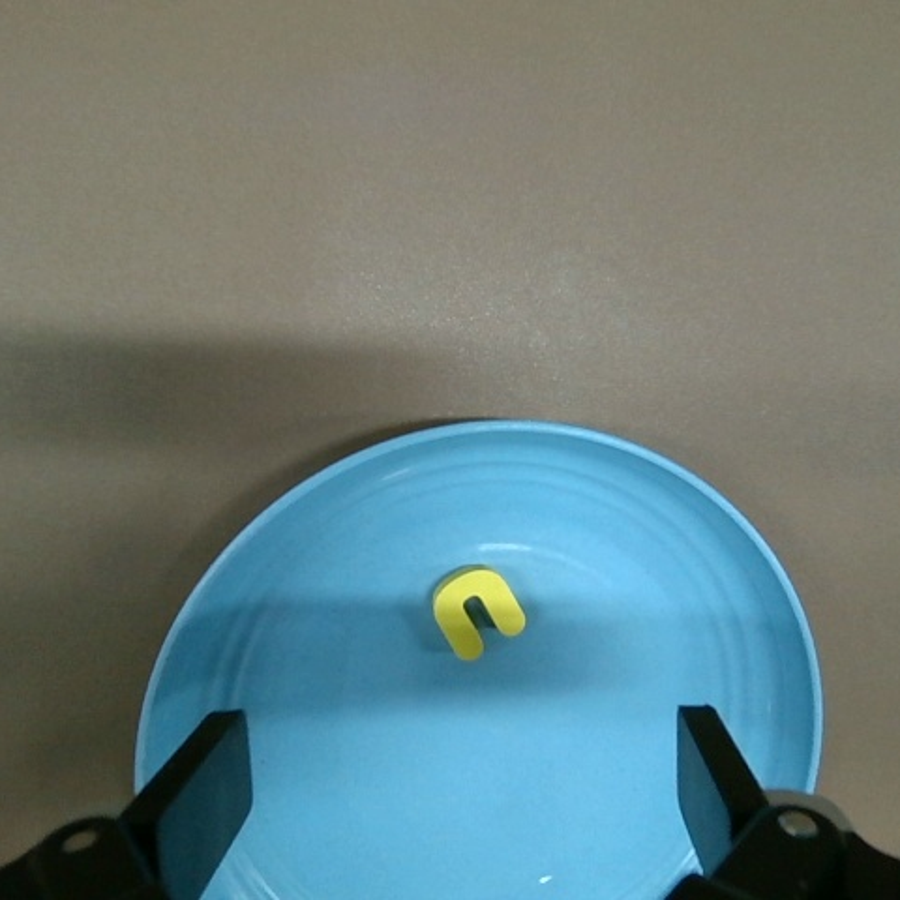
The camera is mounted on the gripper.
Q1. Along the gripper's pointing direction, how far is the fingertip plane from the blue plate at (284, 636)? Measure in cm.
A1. 4.5 cm

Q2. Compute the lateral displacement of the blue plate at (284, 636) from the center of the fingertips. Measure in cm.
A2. 5.4 cm to the left

